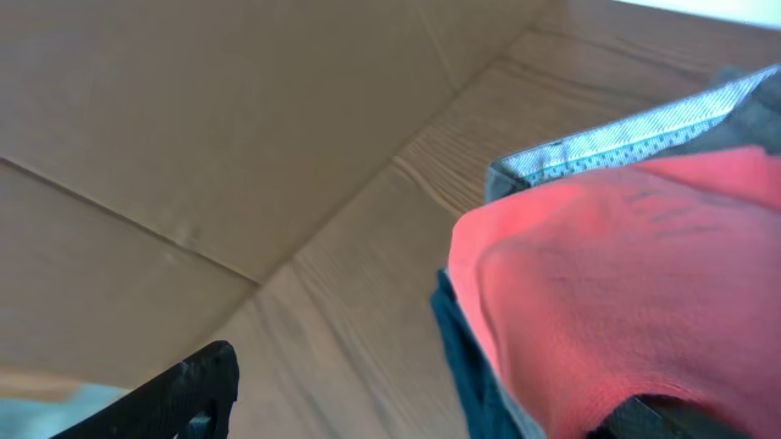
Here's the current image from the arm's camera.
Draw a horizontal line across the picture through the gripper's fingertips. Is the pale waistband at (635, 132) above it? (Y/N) Y.
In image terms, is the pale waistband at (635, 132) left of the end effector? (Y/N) N
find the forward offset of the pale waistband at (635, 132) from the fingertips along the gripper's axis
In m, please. Approx. 0.23 metres.
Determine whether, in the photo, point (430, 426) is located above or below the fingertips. Below.
